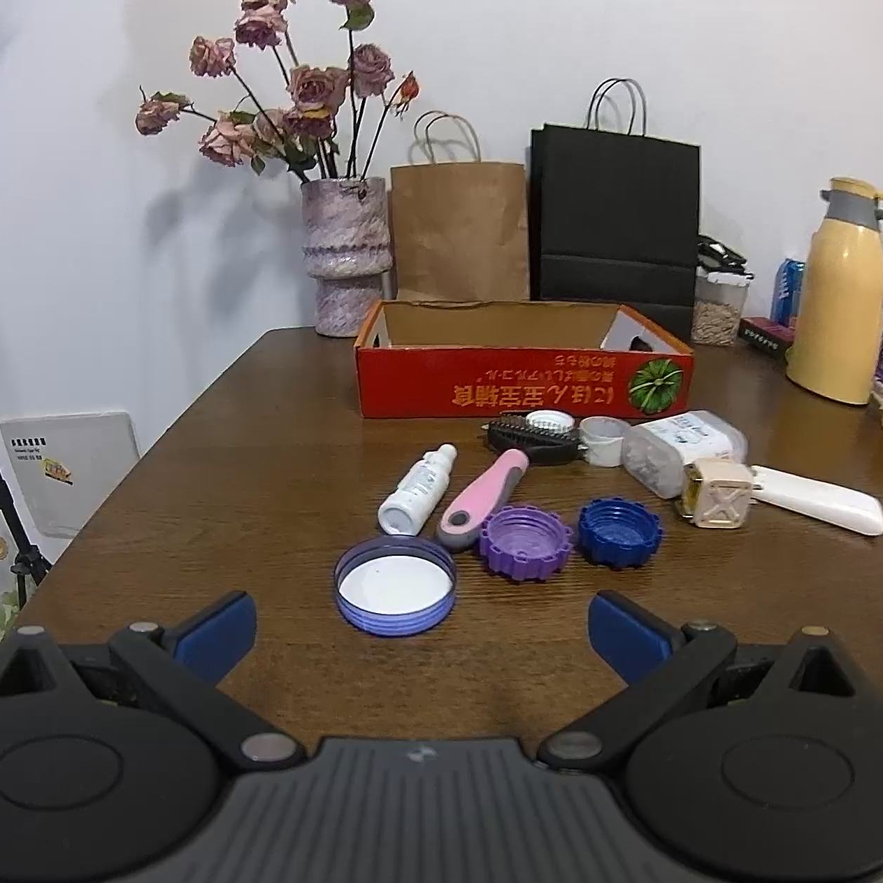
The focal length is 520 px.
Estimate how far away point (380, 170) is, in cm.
73.4
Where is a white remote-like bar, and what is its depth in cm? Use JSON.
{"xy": [822, 500], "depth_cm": 32.0}
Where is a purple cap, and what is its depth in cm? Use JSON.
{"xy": [525, 542], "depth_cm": 30.1}
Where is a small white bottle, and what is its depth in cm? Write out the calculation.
Location: (417, 490)
Endpoints: (403, 478), (438, 502)
Span in pixels = √((438 − 403)² + (502 − 478)²) = 42 px
True span ≈ 2.8 cm
Distance = focal length × true span ÷ span in pixels = 520 × 2.8 ÷ 42 = 34.7 cm
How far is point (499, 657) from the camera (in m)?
0.243
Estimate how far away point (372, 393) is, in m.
0.477
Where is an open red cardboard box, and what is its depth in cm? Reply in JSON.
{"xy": [525, 389], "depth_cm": 47.1}
